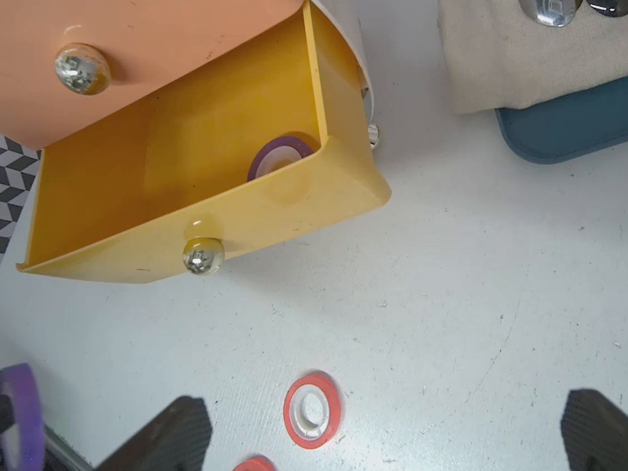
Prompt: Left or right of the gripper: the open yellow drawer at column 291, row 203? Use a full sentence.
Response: In the photo, the open yellow drawer at column 291, row 203 is found to the left of the gripper.

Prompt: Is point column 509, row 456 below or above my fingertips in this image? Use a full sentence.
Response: In the image, point column 509, row 456 is below the fingertips.

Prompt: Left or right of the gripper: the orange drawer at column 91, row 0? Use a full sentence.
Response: In the photo, the orange drawer at column 91, row 0 is found to the left of the gripper.

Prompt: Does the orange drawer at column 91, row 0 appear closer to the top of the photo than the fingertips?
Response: Yes.

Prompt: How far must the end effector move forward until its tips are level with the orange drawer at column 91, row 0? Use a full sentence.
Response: The gripper's remaining advance to be level with the orange drawer at column 91, row 0 is 12.2cm.

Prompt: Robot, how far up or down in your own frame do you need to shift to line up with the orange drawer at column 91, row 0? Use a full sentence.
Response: Looking through the wrist camera, the vertical separation between the gripper's forward line and the orange drawer at column 91, row 0 is 8.5cm up.

